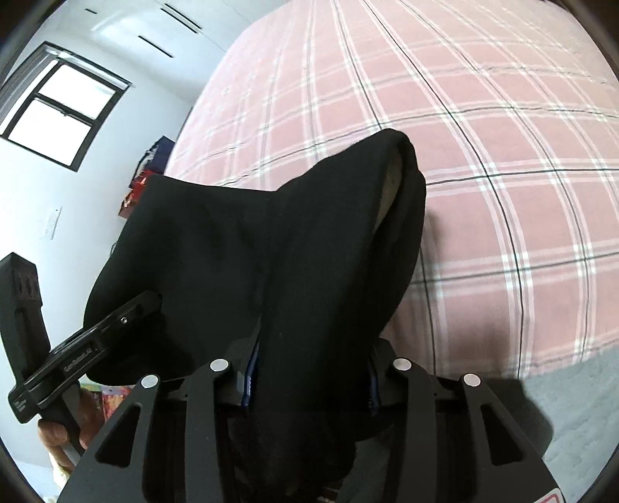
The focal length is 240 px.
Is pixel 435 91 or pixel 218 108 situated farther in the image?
pixel 218 108

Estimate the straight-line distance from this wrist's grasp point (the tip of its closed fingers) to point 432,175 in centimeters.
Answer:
17.3

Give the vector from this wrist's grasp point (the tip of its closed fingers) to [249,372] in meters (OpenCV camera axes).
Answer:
(-0.024, 0.004, -0.050)

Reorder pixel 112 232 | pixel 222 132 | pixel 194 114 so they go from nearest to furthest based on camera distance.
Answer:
pixel 222 132 → pixel 194 114 → pixel 112 232

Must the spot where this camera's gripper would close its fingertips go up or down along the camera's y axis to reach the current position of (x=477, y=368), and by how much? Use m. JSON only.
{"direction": "down", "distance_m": 0.044}

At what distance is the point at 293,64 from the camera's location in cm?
34.2

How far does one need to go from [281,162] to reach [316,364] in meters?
0.269

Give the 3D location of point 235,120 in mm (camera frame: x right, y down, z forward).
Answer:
(-142, -260, 372)

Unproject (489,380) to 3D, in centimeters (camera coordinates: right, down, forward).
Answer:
(13.5, 9.1, 12.8)

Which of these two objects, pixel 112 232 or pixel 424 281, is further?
pixel 112 232

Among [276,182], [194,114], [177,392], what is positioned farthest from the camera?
[194,114]

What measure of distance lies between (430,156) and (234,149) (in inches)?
11.34

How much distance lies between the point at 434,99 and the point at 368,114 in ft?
0.273

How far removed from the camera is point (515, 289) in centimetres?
13.5

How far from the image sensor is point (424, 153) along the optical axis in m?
0.200

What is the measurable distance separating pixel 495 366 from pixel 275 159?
1.069 ft

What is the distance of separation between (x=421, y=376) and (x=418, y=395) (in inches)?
0.39

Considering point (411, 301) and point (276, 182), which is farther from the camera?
point (276, 182)

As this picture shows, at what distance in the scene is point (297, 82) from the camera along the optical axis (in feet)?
1.025

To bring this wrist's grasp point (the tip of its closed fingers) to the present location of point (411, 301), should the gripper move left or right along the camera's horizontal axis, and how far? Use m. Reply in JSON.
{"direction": "right", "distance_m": 0.078}

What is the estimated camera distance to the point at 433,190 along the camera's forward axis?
0.623 feet

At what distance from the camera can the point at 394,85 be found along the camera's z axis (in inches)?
8.63

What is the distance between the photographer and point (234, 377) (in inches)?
3.02

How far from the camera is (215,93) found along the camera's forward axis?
0.516 m

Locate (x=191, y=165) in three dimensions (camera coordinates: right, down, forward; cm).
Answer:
(-24.3, -19.3, 41.3)

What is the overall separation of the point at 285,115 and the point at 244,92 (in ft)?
0.678

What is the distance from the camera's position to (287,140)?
0.289 meters
